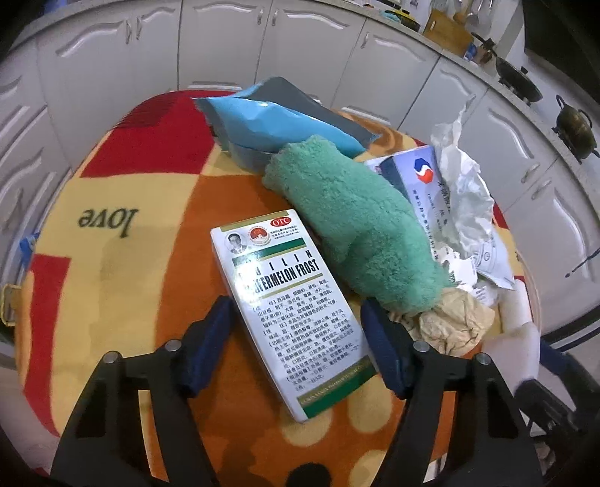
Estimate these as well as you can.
- camera range to the spot at (x=282, y=285): 10.9 centimetres
- pixel of the blue pouch: (x=278, y=120)
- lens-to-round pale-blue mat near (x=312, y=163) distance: no round pale-blue mat in this image
